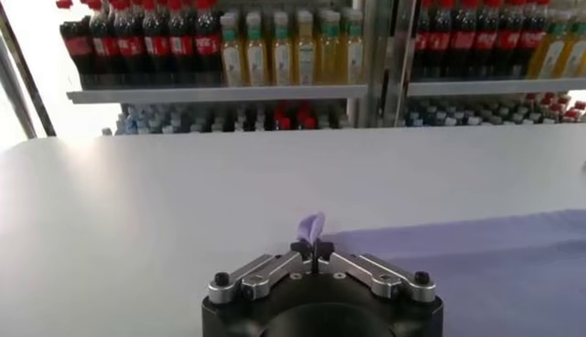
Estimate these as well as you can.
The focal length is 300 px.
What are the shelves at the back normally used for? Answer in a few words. Storing and displaying bottled drinks
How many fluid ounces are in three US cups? Three US cups hold 24 US fluid ounces.
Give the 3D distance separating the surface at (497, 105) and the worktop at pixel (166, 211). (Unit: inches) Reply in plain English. The surface at (497, 105) and the worktop at pixel (166, 211) sit about 52.4 in from each other.
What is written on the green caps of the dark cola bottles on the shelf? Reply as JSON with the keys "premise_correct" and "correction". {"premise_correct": false, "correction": "The caps on the dark cola bottles are red, not green, and no writing on them can be made out."}
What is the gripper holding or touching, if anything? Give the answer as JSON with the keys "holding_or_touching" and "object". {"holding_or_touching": true, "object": "a pinched-up bit of light purple fabric"}
